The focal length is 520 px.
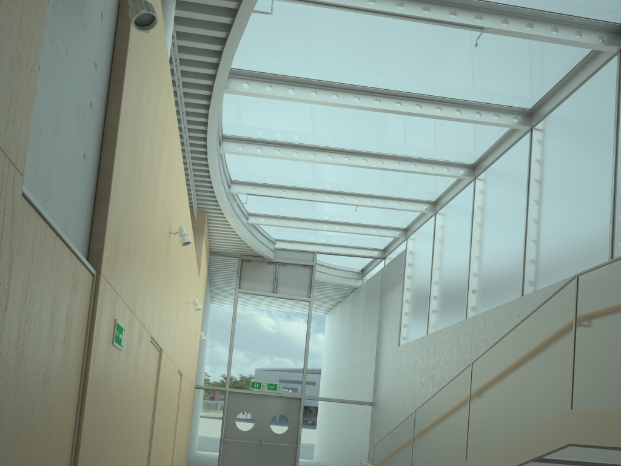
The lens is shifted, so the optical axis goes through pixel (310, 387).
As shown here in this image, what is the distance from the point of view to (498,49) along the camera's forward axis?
20.4 ft

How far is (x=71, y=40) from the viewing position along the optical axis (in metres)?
2.07

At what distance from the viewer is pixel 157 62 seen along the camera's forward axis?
3.57m

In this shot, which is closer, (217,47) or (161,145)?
(161,145)

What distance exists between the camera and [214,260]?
13430mm

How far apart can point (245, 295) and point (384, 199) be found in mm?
4538

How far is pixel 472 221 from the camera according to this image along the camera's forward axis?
9156mm

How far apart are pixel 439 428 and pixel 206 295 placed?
8.99m

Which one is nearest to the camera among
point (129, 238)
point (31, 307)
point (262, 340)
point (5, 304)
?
point (5, 304)

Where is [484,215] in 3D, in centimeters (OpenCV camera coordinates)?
(295, -292, 874)

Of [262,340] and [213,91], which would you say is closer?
[213,91]

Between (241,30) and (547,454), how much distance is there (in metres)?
5.02

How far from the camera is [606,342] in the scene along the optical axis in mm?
3454

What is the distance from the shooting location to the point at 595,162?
6102mm

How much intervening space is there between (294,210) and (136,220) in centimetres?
873

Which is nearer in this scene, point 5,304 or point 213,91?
point 5,304

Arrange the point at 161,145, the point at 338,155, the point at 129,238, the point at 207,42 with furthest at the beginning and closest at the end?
the point at 338,155, the point at 207,42, the point at 161,145, the point at 129,238

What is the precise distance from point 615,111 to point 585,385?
4113mm

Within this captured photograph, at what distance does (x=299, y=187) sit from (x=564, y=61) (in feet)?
17.0

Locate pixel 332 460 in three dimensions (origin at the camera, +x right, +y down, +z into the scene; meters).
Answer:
(0.59, 1.95, 13.66)

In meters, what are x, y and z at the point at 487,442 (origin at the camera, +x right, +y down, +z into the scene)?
(1.66, 0.51, 4.84)

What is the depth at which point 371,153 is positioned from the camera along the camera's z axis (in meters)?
8.84

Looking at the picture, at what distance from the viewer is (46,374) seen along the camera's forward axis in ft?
6.70
